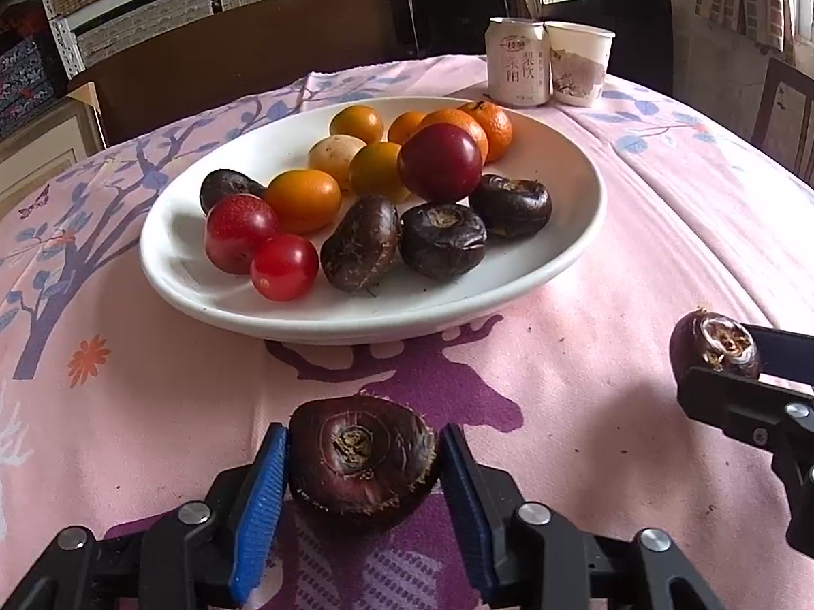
Q1. Would you mind estimating how wide the red cherry tomato located at (287, 263) is?
A1. about 28 mm

Q2. Which one is deeper in the image, the paper cup or the white plate?
A2. the paper cup

Q3. Pick the farther one: the drink can located at (518, 69) or the red cherry tomato located at (287, 263).
A3. the drink can

